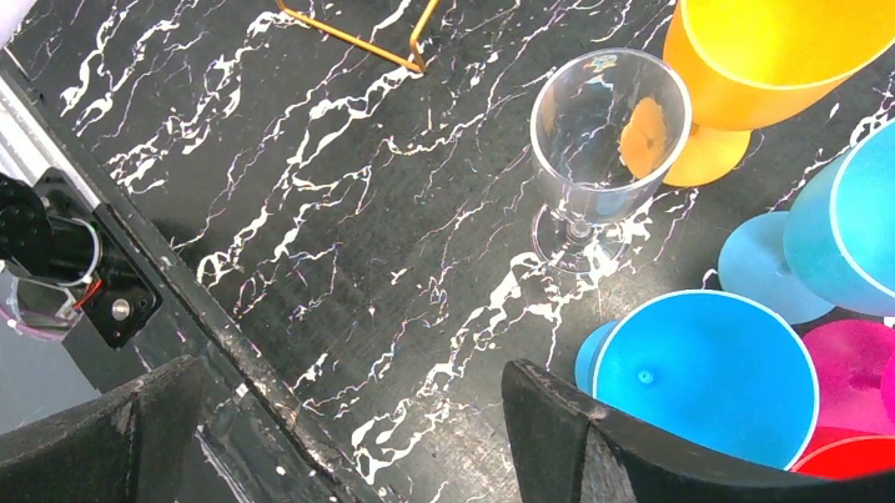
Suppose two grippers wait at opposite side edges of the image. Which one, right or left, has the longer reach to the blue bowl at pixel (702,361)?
Left
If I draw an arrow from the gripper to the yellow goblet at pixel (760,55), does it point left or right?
Right
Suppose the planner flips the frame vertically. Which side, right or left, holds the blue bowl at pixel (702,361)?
Right
